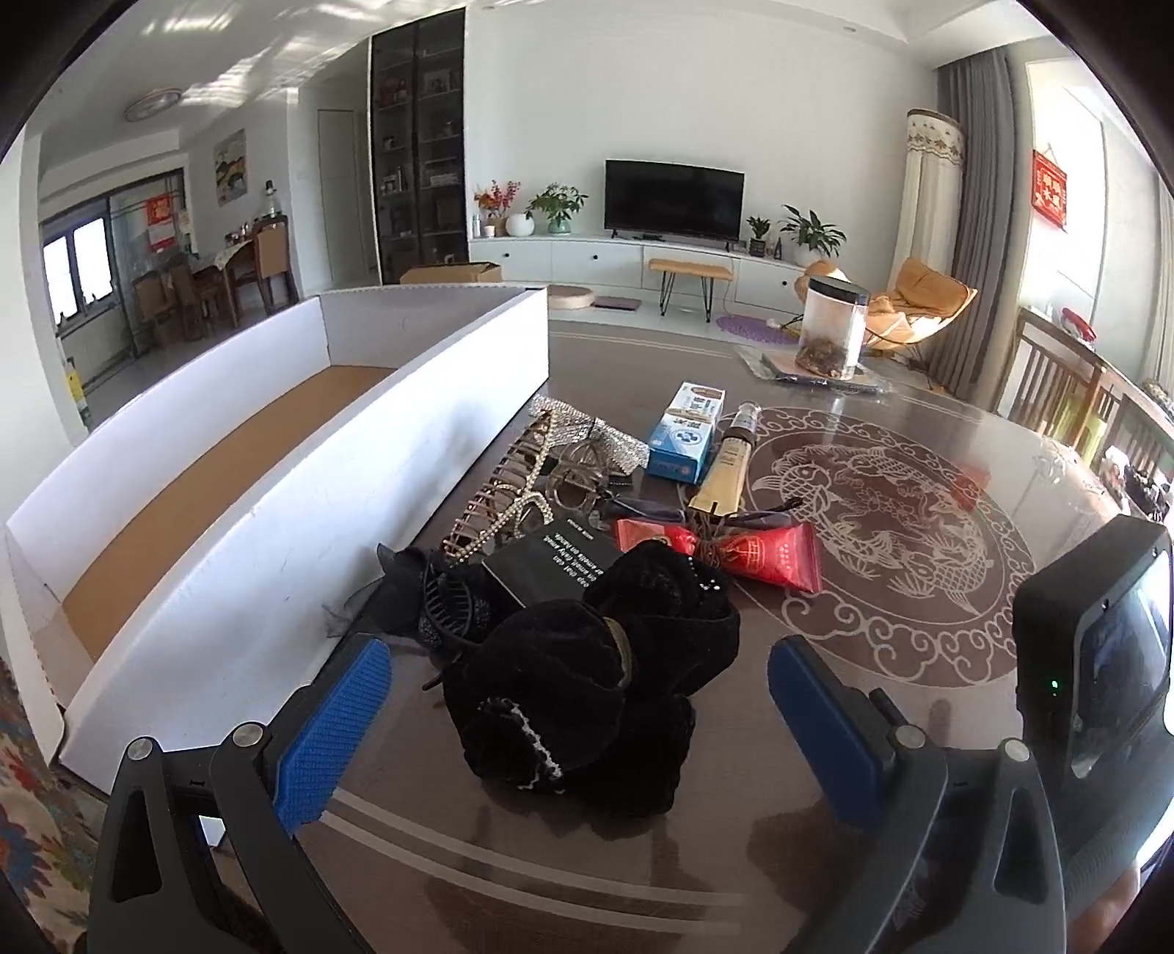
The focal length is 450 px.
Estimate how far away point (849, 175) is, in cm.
184.7
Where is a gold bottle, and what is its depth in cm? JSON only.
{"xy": [723, 470], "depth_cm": 31.9}
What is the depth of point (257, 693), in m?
0.153
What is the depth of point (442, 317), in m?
0.430
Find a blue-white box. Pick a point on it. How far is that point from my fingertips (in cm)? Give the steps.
Where the fingertips would meet: pixel (574, 627), depth ≈ 13.1 cm
Blue-white box: pixel (687, 431), depth ≈ 33.5 cm
Ahead = object depth − fingertip depth = 33.5 − 13.1 = 20.4 cm
Right of the fingertips ≈ 8.6 cm
Down from the fingertips ≈ -9.4 cm
Distance = √(ahead² + right² + down²) = √(20.4² + 8.6² + (-9.4)²) = 24.1 cm
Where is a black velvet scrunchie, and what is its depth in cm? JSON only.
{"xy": [588, 676], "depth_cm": 12.6}
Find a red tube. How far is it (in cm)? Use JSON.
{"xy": [734, 555], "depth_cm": 23.7}
